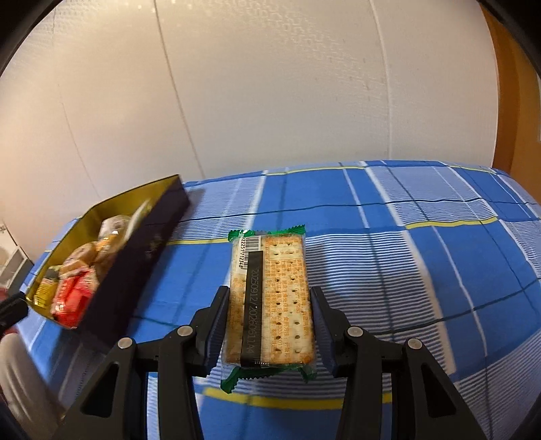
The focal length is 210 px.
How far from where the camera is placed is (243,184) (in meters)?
0.31

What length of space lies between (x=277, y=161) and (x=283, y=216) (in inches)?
7.02

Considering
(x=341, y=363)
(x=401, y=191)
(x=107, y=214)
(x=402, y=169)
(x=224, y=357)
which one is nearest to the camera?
(x=341, y=363)

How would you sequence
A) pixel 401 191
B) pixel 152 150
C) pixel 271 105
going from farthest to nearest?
pixel 152 150 > pixel 271 105 > pixel 401 191

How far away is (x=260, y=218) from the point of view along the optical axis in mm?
234

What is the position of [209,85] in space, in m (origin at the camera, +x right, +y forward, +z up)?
(-0.099, 0.277, 0.255)

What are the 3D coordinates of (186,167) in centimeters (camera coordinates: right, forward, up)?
(-16.5, 38.4, 13.9)

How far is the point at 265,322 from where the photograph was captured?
0.10m

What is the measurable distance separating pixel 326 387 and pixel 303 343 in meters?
0.04

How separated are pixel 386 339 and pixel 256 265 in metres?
0.10

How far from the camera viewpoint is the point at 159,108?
0.991ft

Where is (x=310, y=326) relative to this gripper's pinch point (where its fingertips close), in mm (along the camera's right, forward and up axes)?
(20, -32, -9)

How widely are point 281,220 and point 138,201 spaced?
0.812 ft

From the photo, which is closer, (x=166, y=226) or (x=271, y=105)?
(x=166, y=226)

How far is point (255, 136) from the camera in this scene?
13.23 inches

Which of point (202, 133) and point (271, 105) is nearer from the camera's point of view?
point (271, 105)

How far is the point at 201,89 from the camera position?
281mm

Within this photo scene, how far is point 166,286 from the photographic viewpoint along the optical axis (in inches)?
7.24

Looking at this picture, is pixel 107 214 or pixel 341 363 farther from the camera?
pixel 107 214

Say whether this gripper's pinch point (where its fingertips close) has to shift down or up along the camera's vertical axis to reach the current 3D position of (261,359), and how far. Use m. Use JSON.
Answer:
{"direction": "down", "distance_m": 0.023}

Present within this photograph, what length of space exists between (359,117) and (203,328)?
369 millimetres

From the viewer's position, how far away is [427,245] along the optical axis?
15.0 cm

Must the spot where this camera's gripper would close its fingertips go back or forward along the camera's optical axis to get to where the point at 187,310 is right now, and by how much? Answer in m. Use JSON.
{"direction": "forward", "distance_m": 0.028}

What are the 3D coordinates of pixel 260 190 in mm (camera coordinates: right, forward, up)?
(-10, 287, 64)

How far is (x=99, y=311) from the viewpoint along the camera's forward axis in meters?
0.12

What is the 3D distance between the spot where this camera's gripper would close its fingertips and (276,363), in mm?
50

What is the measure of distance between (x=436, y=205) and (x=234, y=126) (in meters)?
0.33
